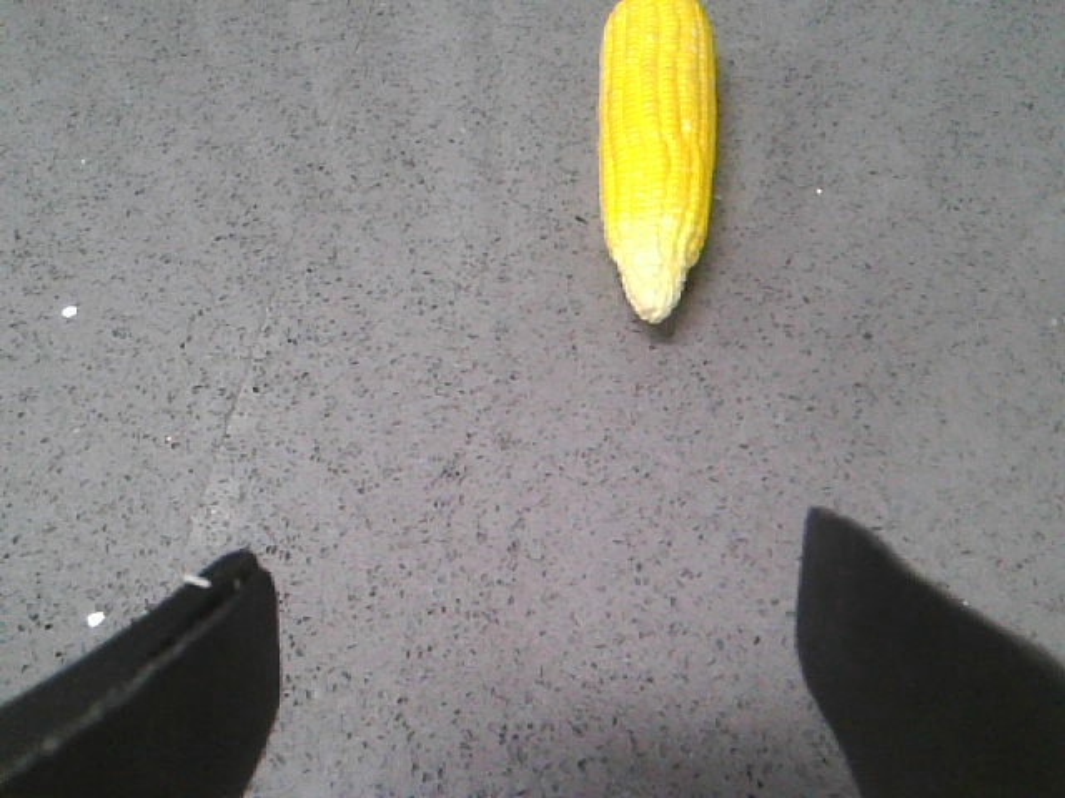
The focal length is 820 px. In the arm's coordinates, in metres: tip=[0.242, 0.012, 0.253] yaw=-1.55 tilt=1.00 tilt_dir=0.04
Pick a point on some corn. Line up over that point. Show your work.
Corn: pixel (656, 62)
Where the gripper would land: below the picture
Offset right in the picture ≈ 0.050 m
Offset up in the picture ≈ 0.272 m
Picture right, in the arm's axes = (cos(yaw), sin(yaw)) = (cos(-1.55), sin(-1.55)) = (0.021, -1.000)
Picture up, in the arm's axes = (-sin(yaw), cos(yaw)) = (1.000, 0.021)
Move = offset right * picture right + offset up * picture up = 0.050 * (0.021, -1.000) + 0.272 * (1.000, 0.021) = (0.273, -0.044) m
Goal = tip + move = (0.242, 0.012) + (0.273, -0.044) = (0.515, -0.032) m
Distance to move = sqrt(0.273^2 + (-0.044)^2) = 0.277 m
Lined up before the move (within 0.02 m)? 0.277 >= 0.02, so no
